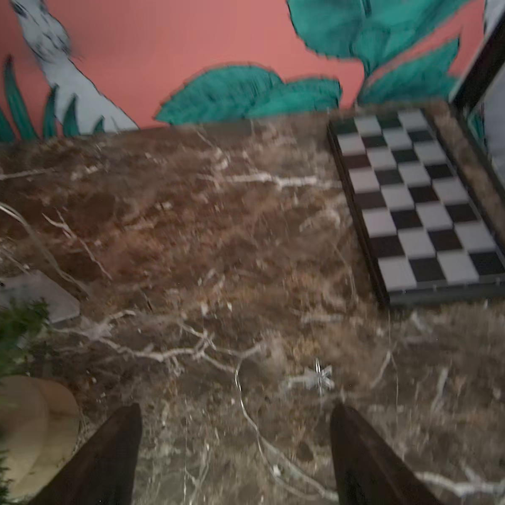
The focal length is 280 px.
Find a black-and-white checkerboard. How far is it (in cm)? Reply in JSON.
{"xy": [437, 258], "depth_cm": 31.0}
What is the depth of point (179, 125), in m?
0.533
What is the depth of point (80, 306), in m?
0.360
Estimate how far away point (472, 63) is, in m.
0.462
